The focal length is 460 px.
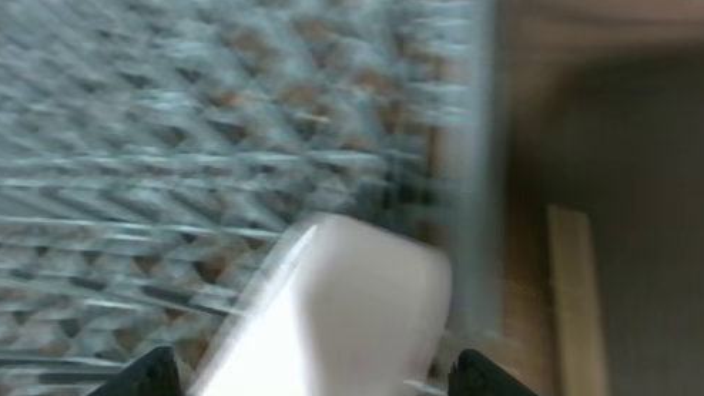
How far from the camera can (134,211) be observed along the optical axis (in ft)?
1.08

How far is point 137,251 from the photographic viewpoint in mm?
318

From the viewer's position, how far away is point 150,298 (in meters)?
0.30

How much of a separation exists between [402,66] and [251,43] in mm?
122

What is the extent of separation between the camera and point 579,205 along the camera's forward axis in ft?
0.86

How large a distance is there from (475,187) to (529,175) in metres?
0.03

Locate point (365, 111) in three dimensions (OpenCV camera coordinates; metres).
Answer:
(0.008, -0.056, 0.306)

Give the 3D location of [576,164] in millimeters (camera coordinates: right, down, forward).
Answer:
(126, -19, 271)

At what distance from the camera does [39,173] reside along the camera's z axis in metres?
0.37

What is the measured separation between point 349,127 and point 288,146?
0.04 meters

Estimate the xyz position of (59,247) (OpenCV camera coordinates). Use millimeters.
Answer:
(-228, 38, 341)

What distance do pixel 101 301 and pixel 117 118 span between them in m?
0.15

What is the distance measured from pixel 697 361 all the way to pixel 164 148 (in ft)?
1.12

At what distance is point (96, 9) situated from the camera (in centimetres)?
41.1

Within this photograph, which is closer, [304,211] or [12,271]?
[304,211]

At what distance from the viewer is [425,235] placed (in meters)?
0.27

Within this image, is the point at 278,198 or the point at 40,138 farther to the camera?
the point at 40,138

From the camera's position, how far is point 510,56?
12.08 inches

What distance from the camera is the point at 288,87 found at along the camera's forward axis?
1.083 feet

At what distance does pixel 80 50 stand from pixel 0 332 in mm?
247

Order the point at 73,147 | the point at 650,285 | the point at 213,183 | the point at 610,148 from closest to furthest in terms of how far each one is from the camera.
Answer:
the point at 650,285 < the point at 610,148 < the point at 213,183 < the point at 73,147

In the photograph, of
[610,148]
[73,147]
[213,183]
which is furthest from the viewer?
[73,147]
